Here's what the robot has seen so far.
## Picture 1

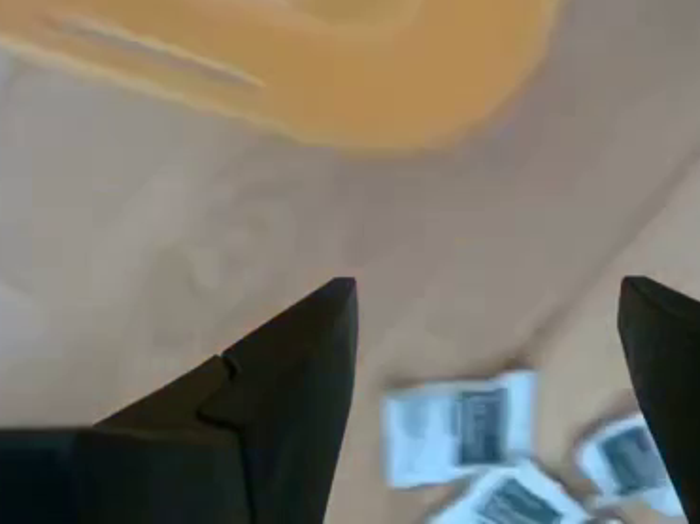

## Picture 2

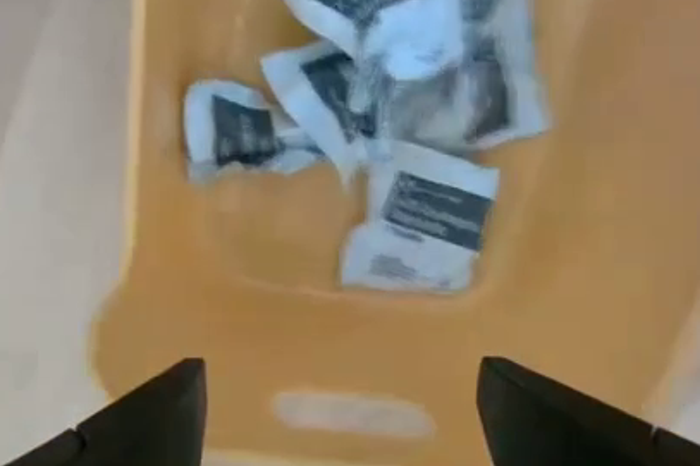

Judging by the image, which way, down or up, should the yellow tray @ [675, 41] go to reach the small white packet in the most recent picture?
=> down
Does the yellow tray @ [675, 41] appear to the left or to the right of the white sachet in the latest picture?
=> right
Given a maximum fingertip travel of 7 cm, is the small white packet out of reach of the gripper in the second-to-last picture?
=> yes
